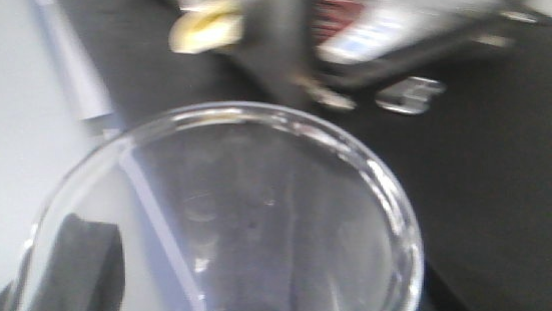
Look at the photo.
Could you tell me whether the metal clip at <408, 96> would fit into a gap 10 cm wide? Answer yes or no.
yes

